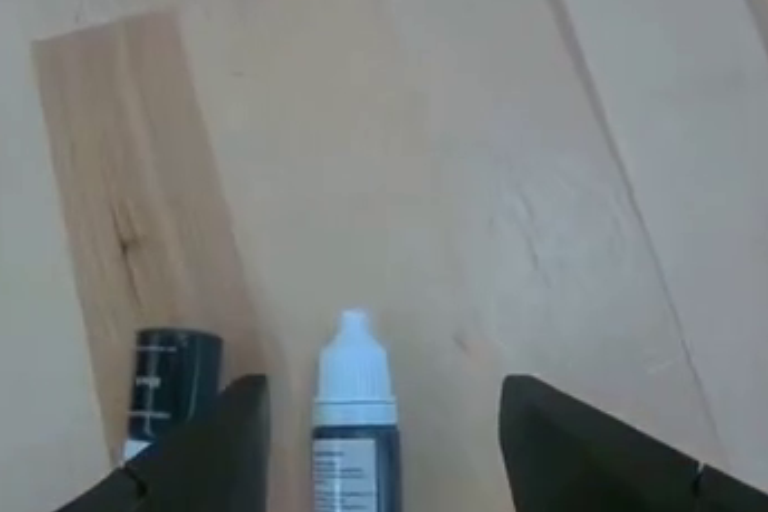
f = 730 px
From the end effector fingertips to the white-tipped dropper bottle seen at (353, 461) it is 41 mm.
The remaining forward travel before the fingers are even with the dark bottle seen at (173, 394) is 37 mm.
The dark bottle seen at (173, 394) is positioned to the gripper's left.
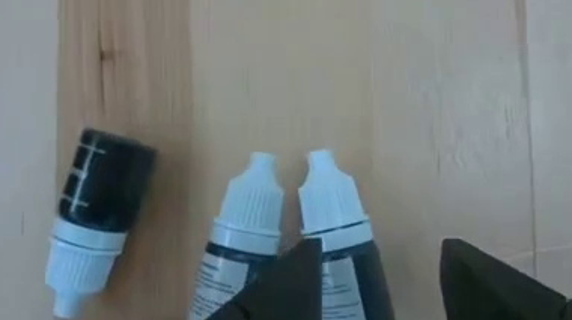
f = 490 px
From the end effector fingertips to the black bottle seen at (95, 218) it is 71 mm.
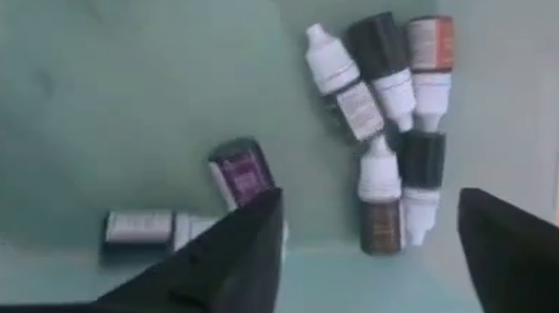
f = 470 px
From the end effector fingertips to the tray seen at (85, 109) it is 111 mm.
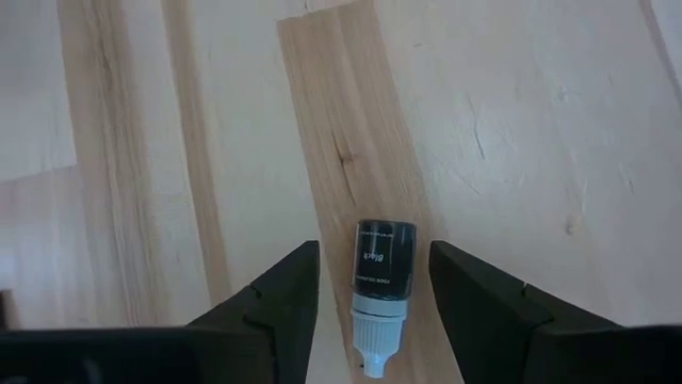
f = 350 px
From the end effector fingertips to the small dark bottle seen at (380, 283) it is 10 mm.
